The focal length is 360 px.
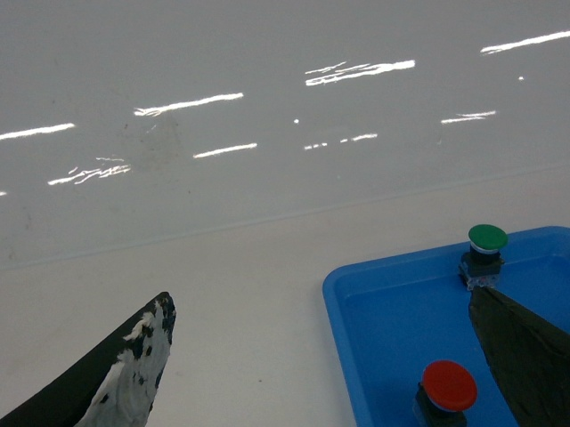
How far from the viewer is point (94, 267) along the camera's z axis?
0.570 meters

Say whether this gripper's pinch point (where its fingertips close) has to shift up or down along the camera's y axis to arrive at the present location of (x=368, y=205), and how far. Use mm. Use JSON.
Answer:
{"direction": "up", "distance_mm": 50}

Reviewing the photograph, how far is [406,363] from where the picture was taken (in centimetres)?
36.4

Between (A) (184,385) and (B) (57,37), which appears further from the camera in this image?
(B) (57,37)

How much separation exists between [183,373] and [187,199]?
29.1 cm

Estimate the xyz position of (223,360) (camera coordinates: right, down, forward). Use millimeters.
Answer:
(-79, 157, 402)

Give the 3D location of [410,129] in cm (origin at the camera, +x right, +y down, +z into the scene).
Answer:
(19.2, -15.4, 59.1)

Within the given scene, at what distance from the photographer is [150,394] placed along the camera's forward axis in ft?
0.282

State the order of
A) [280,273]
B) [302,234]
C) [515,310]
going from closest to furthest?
[515,310]
[280,273]
[302,234]

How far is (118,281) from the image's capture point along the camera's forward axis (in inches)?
21.05

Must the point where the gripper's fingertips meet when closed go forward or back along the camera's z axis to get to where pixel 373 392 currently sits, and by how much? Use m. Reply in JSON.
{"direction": "forward", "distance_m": 0.244}

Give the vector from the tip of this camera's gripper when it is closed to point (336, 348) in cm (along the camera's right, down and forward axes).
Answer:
(3.8, 11.6, 29.3)

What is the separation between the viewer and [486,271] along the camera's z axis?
40.4 centimetres

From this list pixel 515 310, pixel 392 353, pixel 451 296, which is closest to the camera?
pixel 515 310

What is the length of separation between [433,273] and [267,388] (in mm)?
241

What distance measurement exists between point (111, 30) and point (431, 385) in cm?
59.7

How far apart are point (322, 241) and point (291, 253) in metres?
0.052

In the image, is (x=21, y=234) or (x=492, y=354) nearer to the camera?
(x=492, y=354)

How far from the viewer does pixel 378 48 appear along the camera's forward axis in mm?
552

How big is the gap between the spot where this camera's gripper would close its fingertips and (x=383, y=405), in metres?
0.287

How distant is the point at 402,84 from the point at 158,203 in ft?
1.448

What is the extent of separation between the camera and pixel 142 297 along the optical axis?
1.644ft

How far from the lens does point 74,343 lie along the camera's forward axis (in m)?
0.453

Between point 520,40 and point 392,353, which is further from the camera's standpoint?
point 520,40

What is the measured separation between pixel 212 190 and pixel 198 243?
90mm

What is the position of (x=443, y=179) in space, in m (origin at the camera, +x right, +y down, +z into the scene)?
(0.257, -0.074, 0.617)

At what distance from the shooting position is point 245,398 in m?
0.365
